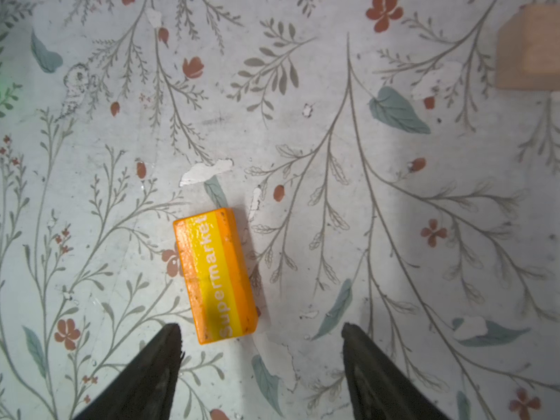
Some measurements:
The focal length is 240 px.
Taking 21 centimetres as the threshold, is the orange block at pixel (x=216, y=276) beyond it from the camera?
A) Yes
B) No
B) No
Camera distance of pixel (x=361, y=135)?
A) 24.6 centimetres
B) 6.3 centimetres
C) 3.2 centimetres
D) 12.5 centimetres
D) 12.5 centimetres
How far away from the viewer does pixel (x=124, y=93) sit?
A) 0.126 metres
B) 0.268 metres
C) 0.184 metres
A) 0.126 metres
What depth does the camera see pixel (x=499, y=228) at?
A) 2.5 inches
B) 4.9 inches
B) 4.9 inches
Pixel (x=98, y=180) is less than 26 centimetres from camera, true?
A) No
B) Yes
B) Yes
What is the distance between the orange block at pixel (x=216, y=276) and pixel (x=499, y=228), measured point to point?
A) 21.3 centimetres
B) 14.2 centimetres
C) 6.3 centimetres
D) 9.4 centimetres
B) 14.2 centimetres
